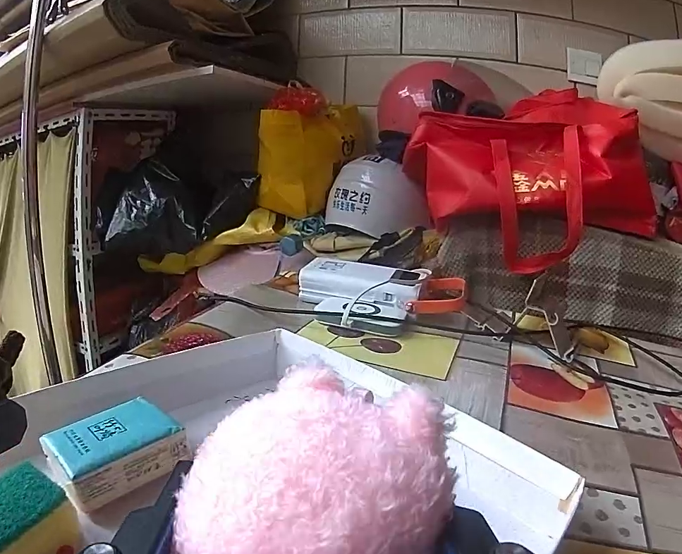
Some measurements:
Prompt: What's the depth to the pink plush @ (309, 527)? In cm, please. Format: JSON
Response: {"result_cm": 7.1}

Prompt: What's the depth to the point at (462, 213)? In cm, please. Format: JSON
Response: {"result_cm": 64.8}

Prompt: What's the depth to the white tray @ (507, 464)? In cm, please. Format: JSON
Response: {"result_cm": 20.1}

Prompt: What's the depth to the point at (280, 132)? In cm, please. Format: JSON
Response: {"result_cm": 80.7}

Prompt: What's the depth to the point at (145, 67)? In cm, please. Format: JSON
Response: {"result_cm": 63.9}

